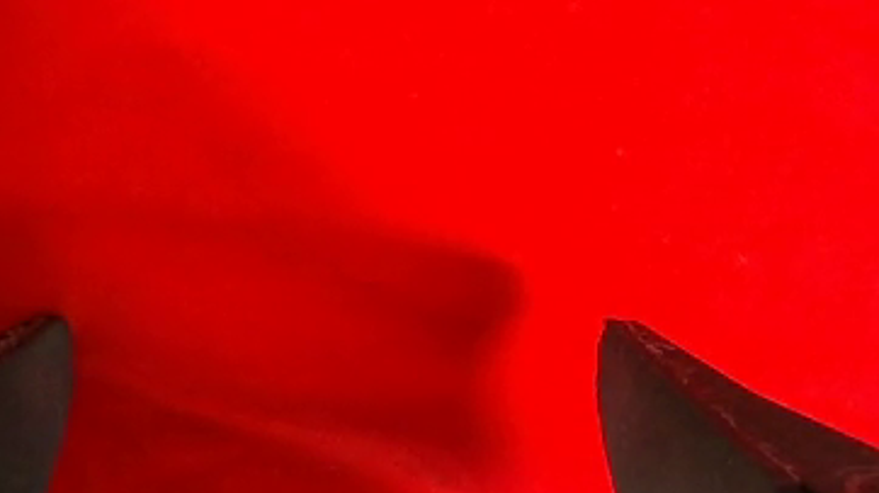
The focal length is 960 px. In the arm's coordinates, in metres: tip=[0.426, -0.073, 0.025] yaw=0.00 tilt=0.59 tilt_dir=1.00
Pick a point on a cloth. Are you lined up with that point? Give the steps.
Cloth: pixel (338, 23)
Where the gripper would land: (303, 304)
Offset right in the image ≈ 0.008 m
Offset up in the image ≈ 0.046 m
Image right, in the arm's axes = (cos(yaw), sin(yaw)) = (cos(0.00), sin(0.00)) = (1.000, 0.000)
Image up, in the arm's axes = (-sin(yaw), cos(yaw)) = (0.000, 1.000)
Move = offset right × image right + offset up × image up = 0.008 × (1.000, 0.000) + 0.046 × (0.000, 1.000) = (0.008, 0.046) m
Target = tip + move = (0.426, -0.073) + (0.008, 0.046) = (0.434, -0.027) m
Length of the move = √(0.008² + 0.046²) = 0.047 m
Lined up (within 0.02 m)? 0.047 ≥ 0.02, so no
